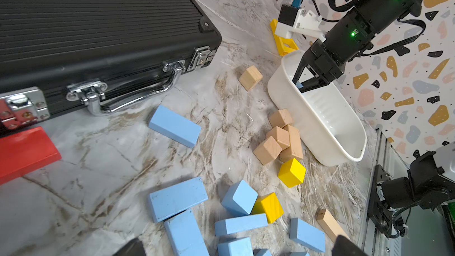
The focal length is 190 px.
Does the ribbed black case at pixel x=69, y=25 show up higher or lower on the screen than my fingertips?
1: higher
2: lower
1
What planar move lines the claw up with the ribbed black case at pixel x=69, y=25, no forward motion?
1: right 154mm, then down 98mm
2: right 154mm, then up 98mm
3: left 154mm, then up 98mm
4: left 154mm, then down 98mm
3
